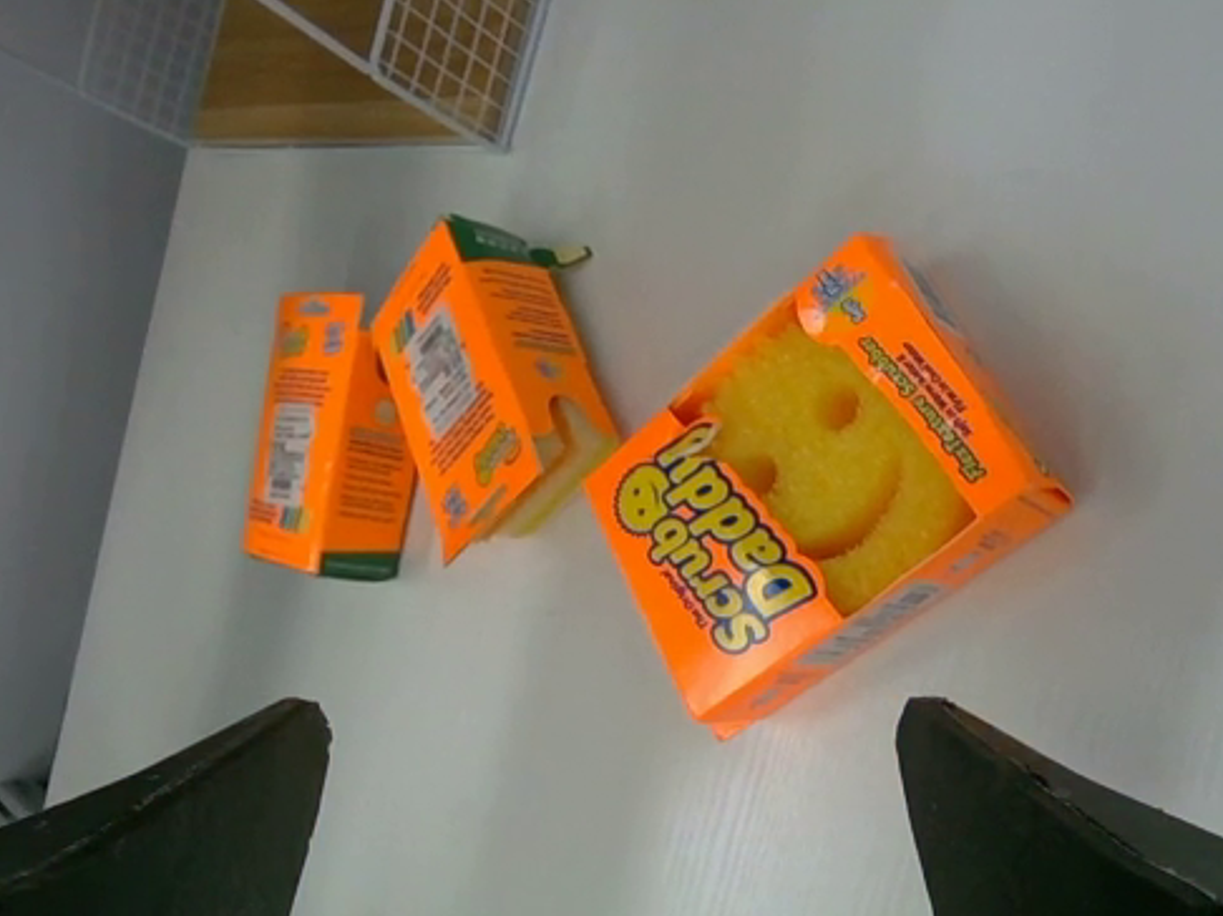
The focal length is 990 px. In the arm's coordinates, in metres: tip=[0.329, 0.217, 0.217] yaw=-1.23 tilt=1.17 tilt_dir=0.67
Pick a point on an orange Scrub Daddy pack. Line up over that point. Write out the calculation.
Orange Scrub Daddy pack: at (841, 471)
Spot straight below the gripper: (998, 744)
Offset right in the image: about -0.032 m
Offset up in the image: about 0.084 m
Image right, in the arm's axes = (cos(yaw), sin(yaw)) = (cos(-1.23), sin(-1.23)) = (0.334, -0.942)
Image up, in the arm's axes = (-sin(yaw), cos(yaw)) = (0.942, 0.334)
Move = offset right * image right + offset up * image up = -0.032 * (0.334, -0.942) + 0.084 * (0.942, 0.334) = (0.068, 0.058) m
New position = tip + move = (0.329, 0.217) + (0.068, 0.058) = (0.397, 0.275) m
Distance to move = sqrt(0.068^2 + 0.058^2) = 0.089 m
Lined up already (within 0.02 m)? 0.089 >= 0.02, so no
